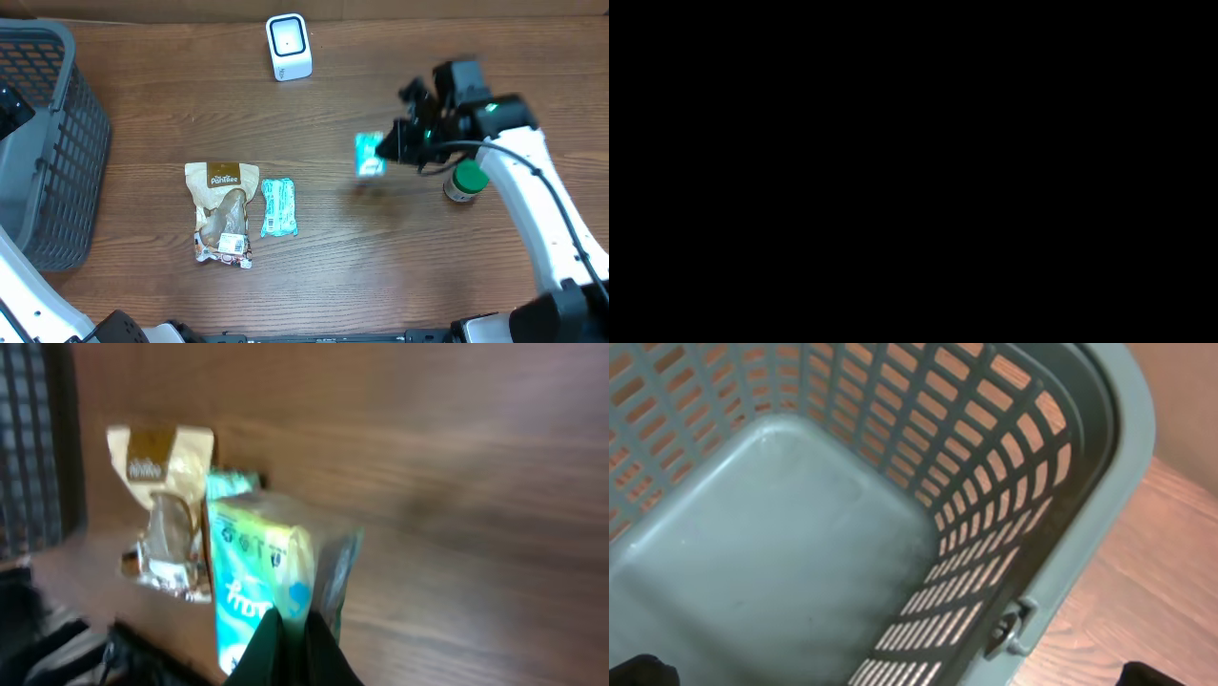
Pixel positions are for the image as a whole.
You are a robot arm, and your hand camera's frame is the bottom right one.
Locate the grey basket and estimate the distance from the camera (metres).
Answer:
(1103,390), 0.225 metres

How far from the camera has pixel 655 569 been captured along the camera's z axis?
404mm

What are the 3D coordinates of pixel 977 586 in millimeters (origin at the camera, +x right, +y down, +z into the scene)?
(35, 40, 259)

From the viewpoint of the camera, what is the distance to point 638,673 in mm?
83

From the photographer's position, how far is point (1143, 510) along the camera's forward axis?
1.840 ft

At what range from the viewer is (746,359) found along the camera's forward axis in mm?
394

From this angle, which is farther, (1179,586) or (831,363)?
(1179,586)

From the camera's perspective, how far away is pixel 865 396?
0.385 meters

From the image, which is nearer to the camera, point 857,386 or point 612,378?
point 612,378

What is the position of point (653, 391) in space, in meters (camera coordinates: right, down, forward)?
(-0.189, -0.089, 0.326)

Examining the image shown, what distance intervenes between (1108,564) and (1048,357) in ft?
1.139

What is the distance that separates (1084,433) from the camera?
9.48 inches

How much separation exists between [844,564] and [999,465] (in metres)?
0.174

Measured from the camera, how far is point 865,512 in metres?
0.462

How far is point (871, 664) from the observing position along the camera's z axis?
0.370 m

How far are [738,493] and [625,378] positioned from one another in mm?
163

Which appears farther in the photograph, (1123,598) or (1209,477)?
(1209,477)

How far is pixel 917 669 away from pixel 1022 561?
8.5 cm
